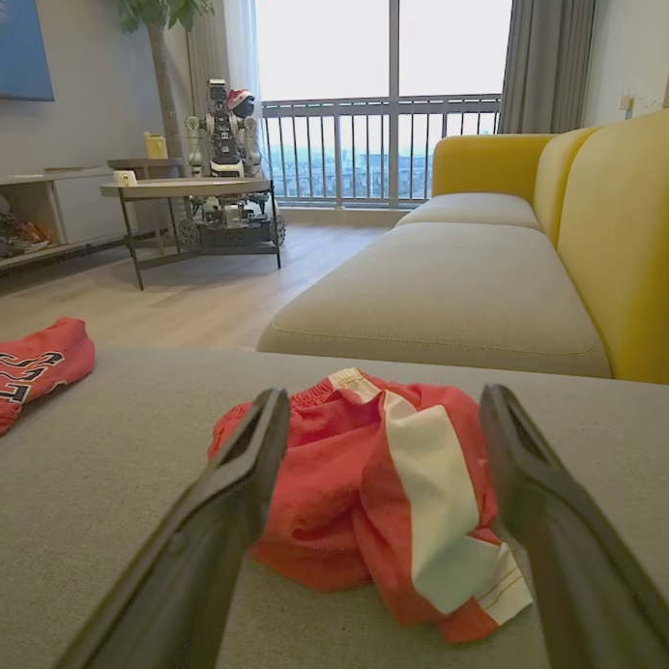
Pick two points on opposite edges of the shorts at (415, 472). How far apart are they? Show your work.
Physical size ~ 12.0 cm
Opposite edges: (384, 603), (437, 385)
Size in pixels = sqrt((437 - 384)**2 + (603 - 385)**2) = 224 px
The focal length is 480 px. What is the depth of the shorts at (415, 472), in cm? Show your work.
Distance = focal length * physical size / size in pixels = 480 * 12.0 / 224 = 25.7 cm
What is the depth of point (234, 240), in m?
3.015
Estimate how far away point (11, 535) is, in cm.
30.5
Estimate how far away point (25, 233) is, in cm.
238.1
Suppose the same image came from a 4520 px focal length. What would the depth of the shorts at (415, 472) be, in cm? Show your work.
Distance = focal length * physical size / size in pixels = 4520 * 12.0 / 224 = 242.1 cm
